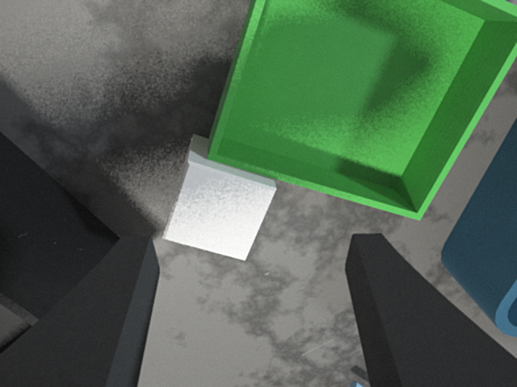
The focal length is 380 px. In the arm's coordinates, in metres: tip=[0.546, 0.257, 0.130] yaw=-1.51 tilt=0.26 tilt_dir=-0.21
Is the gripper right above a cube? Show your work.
Cube: pixel (216, 204)
Going straight down, the gripper lands at: (235, 126)
Offset right in the picture ≈ -0.009 m
Offset up in the picture ≈ -0.023 m
Picture right, in the arm's axes = (cos(yaw), sin(yaw)) = (cos(-1.51), sin(-1.51)) = (0.061, -0.998)
Picture up, in the arm's axes = (-sin(yaw), cos(yaw)) = (0.998, 0.061)
Move = offset right × picture right + offset up × picture up = -0.009 × (0.061, -0.998) + (-0.023) × (0.998, 0.061) = (-0.024, 0.008) m
Goal = tip + move = (0.546, 0.257) + (-0.024, 0.008) = (0.522, 0.265) m
Length of the move = √((-0.024)² + 0.008²) = 0.025 m
Lined up (within 0.02 m)? 0.025 ≥ 0.02, so no
